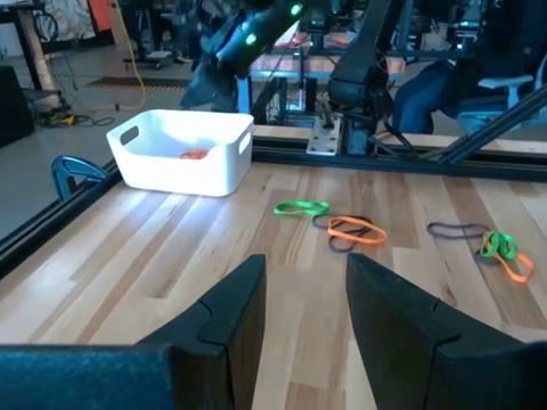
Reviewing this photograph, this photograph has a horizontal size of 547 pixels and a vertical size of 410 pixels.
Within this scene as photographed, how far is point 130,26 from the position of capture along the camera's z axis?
5.284 metres

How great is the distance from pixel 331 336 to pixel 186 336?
28.3cm

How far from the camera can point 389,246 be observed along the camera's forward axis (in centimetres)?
42.8

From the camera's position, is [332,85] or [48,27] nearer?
[332,85]

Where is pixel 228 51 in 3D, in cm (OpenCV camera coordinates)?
(-5.1, -17.5, 42.2)

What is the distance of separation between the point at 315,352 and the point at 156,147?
469 millimetres

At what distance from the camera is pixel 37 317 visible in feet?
1.125

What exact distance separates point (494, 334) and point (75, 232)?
1.613ft

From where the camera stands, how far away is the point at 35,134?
3.269 metres

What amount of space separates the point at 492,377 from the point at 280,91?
268.4 cm

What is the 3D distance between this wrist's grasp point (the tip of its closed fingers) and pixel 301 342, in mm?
228

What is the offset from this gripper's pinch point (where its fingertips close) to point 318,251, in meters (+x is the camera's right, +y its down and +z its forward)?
(0.040, 0.033, 0.313)

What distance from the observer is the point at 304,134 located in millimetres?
716

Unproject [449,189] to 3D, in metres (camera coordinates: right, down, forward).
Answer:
(0.261, -0.023, 0.542)

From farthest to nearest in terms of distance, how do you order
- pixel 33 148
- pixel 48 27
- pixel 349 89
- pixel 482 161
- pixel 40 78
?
pixel 48 27
pixel 40 78
pixel 33 148
pixel 482 161
pixel 349 89

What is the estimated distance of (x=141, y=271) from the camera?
396mm

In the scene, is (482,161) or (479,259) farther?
(482,161)

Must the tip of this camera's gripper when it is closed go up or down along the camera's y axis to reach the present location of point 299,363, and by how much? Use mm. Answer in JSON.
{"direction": "down", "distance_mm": 109}

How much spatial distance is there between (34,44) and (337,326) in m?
4.659

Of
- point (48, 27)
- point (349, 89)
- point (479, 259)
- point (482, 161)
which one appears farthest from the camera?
point (48, 27)

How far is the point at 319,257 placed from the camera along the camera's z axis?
0.412 meters

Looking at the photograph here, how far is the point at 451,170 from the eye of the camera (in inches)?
22.57

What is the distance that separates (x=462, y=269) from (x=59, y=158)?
56.0cm

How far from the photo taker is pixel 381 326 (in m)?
0.079

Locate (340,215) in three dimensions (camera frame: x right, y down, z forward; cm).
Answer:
(8.8, 1.4, 48.6)

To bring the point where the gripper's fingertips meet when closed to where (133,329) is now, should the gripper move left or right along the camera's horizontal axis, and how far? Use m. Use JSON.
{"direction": "left", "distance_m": 0.136}

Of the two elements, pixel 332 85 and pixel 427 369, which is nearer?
pixel 427 369
